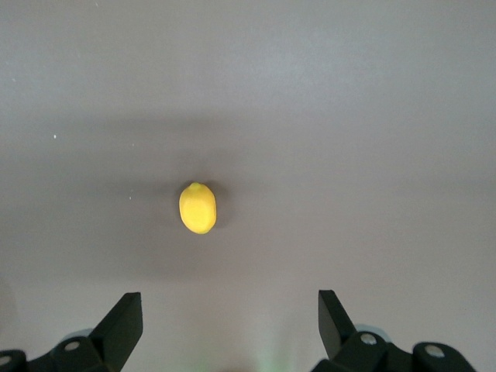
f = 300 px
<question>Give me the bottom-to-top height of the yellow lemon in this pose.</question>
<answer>5.7 cm.</answer>
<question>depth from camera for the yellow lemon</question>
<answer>48.7 cm.</answer>
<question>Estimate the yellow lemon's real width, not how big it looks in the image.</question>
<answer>5.8 cm.</answer>
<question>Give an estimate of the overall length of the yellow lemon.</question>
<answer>8.7 cm.</answer>
